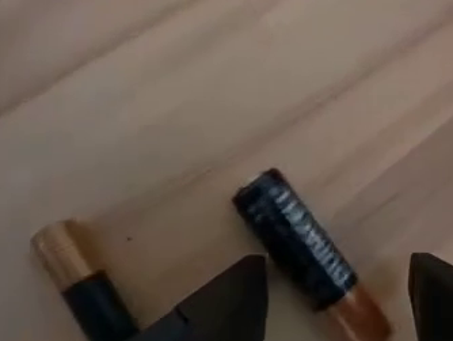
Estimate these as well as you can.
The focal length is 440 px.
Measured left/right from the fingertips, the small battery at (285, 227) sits 1.2 centimeters left.
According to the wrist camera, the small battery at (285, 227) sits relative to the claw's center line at 1.4 centimeters up.
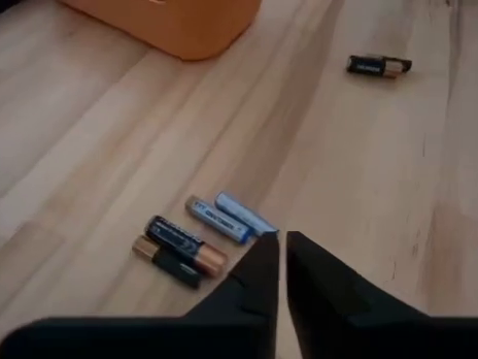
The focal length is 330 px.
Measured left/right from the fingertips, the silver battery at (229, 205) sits 2.2 centimeters left.
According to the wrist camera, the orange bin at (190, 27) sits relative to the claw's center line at 8.4 centimeters up.
